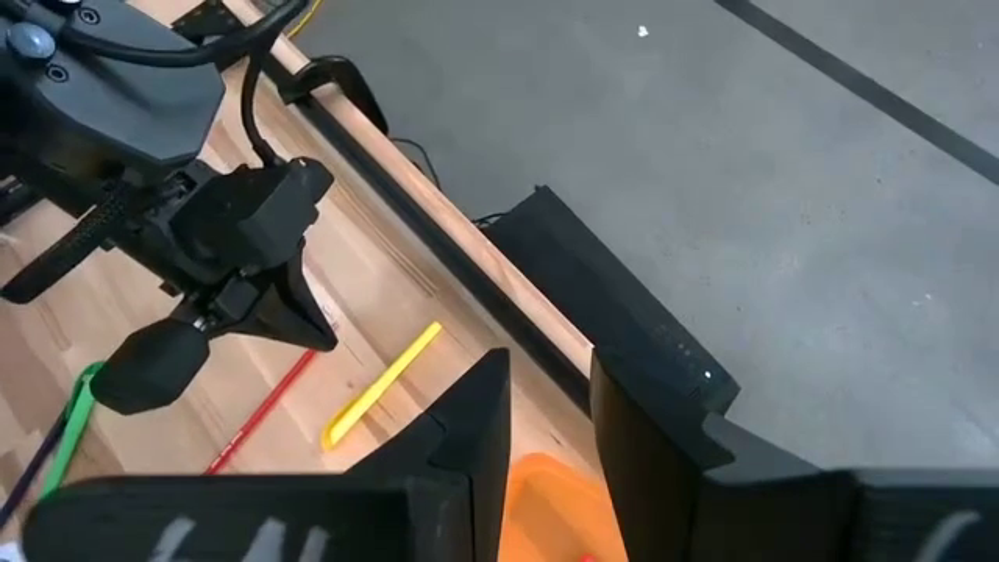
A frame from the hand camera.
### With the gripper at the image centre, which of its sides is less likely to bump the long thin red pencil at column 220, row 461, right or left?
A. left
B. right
B.

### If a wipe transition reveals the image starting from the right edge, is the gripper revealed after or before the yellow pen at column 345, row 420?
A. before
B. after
A.

